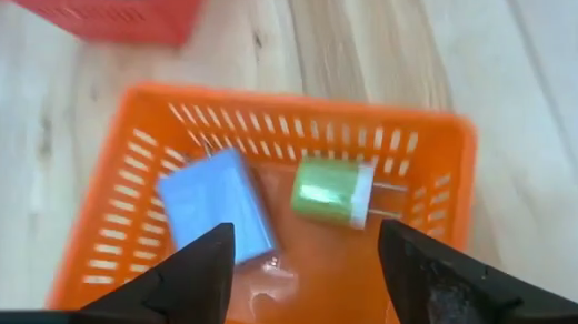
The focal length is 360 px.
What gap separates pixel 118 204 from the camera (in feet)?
0.546

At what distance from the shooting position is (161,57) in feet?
0.803

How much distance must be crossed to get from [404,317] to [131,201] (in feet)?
0.450

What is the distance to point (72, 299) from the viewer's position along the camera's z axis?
147 millimetres

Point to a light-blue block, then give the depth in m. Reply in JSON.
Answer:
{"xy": [215, 204], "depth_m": 0.170}

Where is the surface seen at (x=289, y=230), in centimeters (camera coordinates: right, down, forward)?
(0.0, 3.6, 18.9)

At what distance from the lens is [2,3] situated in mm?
293

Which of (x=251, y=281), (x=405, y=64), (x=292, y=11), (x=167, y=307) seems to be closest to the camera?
(x=167, y=307)

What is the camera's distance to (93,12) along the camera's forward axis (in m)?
0.206

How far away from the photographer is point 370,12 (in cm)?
22.6

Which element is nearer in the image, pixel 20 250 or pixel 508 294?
pixel 508 294

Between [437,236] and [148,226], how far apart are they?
13.9cm

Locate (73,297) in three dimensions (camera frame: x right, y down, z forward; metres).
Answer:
(-0.092, 0.058, 0.147)

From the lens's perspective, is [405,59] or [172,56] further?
[172,56]

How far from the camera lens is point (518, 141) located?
185 mm

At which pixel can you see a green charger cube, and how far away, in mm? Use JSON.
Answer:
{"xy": [330, 190], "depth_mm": 162}

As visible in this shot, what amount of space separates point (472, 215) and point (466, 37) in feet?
0.339

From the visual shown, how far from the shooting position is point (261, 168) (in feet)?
0.659

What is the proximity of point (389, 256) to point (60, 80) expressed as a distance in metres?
0.262
